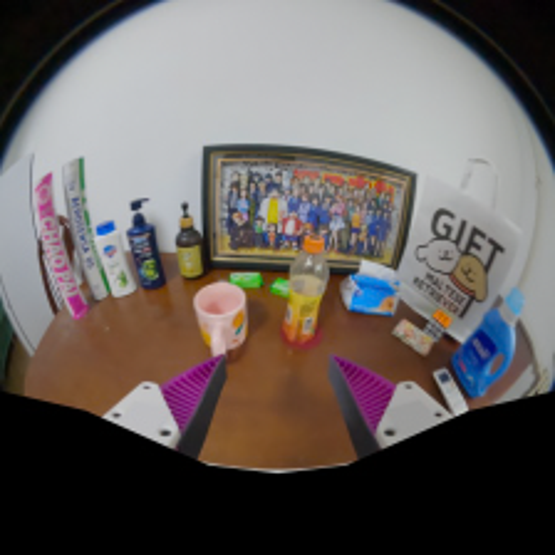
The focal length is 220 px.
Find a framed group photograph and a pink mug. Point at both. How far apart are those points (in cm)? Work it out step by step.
Framed group photograph: at (261, 204), depth ≈ 56.1 cm
Pink mug: at (226, 303), depth ≈ 43.1 cm
Offset across the image ≈ 25.6 cm
Depth offset = 56.1 - 43.1 = 13.0 cm
Total distance = √(offset across the image² + depth offset²) = √(25.6² + 13.0²) = 28.7 cm
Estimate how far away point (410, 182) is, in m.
0.51
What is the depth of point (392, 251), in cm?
62.5
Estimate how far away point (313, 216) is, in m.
0.57
